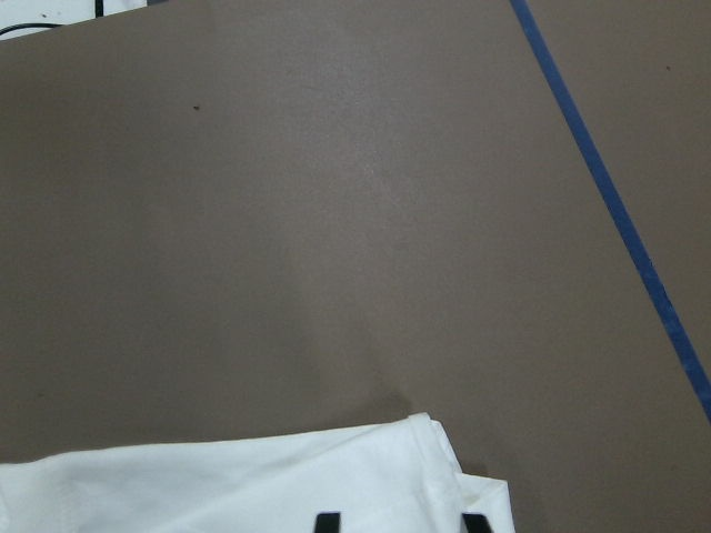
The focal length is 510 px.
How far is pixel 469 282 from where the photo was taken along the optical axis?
0.922ft

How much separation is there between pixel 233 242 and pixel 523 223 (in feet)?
0.53

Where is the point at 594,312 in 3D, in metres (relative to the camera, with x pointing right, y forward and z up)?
(0.129, 0.279, -0.026)

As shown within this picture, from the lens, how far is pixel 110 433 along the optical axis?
25.1 cm

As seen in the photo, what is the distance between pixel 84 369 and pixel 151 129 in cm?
13.8

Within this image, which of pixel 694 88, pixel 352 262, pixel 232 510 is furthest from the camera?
pixel 694 88

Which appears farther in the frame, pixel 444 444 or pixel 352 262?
pixel 352 262

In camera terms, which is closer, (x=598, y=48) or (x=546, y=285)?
(x=546, y=285)

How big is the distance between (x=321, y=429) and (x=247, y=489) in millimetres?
44

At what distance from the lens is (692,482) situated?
0.842 ft

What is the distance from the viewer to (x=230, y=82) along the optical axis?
1.012 feet

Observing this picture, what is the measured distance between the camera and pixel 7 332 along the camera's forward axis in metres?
0.26

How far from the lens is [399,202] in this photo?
29.2 cm

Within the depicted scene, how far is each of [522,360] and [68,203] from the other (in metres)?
0.26

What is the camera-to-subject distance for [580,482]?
25.5 cm

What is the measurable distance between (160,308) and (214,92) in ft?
0.43

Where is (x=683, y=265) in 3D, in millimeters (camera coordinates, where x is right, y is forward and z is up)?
(184, 289, -1)

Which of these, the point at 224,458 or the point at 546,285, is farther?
the point at 546,285

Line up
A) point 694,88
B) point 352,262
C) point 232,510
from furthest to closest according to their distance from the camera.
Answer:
point 694,88, point 352,262, point 232,510

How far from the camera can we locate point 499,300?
27.9 centimetres

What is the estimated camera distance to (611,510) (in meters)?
0.25

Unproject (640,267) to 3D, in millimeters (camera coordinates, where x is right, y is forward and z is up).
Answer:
(159, 288, -1)

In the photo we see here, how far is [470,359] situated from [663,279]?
4.73 inches
